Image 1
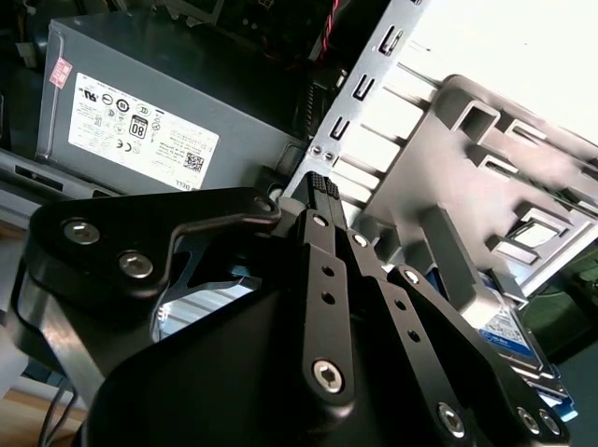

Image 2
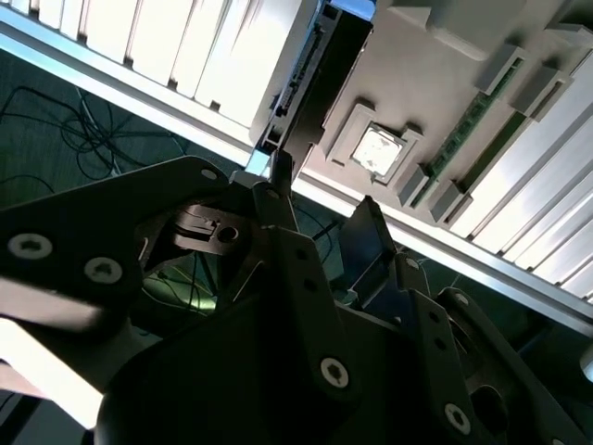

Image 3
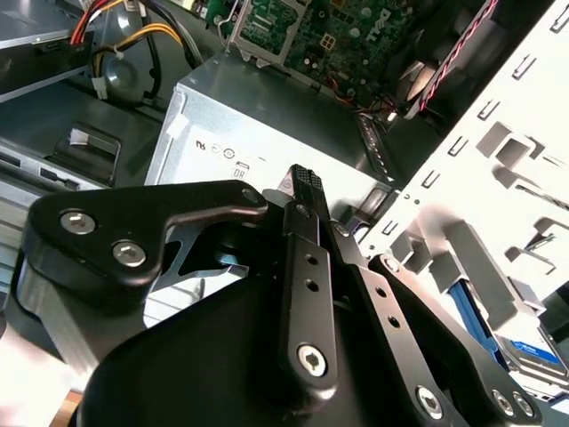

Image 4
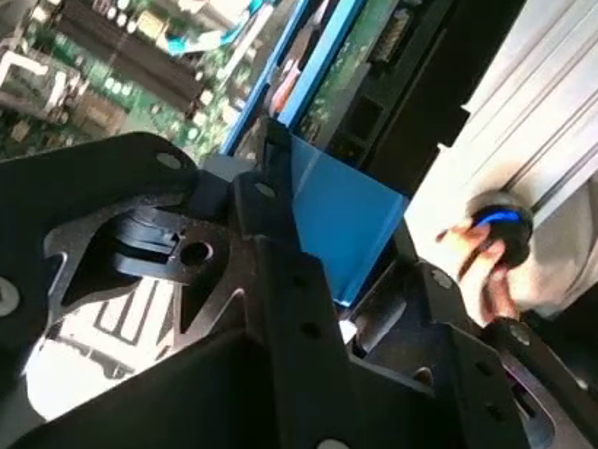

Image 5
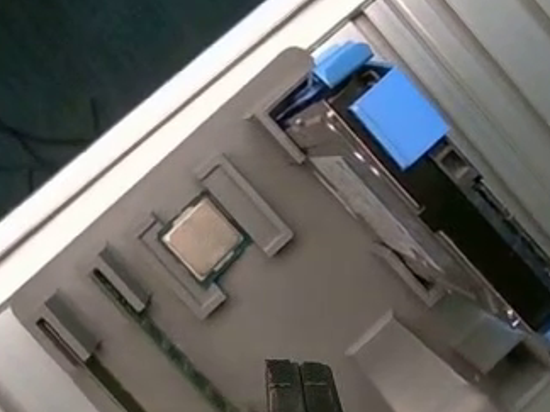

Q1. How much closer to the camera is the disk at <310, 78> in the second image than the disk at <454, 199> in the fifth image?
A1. 0.06 m

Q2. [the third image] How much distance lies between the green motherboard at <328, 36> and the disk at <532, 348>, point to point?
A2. about 0.36 m

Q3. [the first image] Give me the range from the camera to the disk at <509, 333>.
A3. about 0.35 m

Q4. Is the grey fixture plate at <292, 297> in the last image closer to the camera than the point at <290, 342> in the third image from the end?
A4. no

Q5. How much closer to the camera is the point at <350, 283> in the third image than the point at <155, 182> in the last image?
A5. 0.25 m

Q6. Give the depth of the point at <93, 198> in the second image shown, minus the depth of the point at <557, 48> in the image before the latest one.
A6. -0.42 m

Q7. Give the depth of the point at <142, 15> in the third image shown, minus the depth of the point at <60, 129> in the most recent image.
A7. -0.86 m

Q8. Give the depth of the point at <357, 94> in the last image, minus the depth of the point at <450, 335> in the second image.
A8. 0.12 m

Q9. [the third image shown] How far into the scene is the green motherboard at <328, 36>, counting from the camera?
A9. about 0.29 m

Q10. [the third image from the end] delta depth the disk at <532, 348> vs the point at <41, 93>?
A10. about 0.05 m

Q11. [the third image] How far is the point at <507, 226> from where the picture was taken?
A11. about 0.40 m

